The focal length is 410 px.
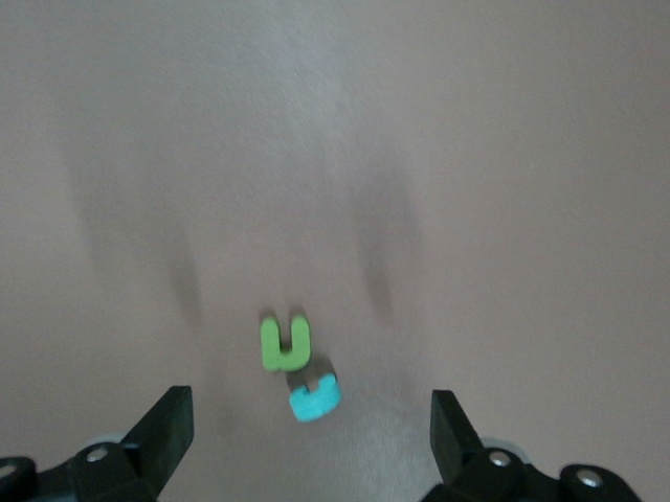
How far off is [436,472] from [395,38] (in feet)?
0.716

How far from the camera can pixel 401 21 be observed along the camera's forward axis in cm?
19.2

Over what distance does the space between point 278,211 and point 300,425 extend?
107mm

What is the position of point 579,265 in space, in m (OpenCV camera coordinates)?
(0.123, 0.005, 0.205)

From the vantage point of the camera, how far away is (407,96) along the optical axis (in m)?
0.195

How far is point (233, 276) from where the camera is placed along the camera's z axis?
7.74 inches

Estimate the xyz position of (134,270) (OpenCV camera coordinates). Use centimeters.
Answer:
(-9.8, 0.7, 19.4)

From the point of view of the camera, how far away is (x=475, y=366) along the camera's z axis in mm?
206

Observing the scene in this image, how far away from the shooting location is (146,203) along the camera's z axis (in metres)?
0.192

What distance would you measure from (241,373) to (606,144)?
215 mm

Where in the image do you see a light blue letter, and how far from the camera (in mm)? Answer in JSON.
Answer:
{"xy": [315, 398], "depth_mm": 183}

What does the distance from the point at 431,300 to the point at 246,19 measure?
161 mm

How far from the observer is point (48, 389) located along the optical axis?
19.5 cm

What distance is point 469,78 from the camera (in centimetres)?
19.6

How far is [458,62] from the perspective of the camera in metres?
0.195
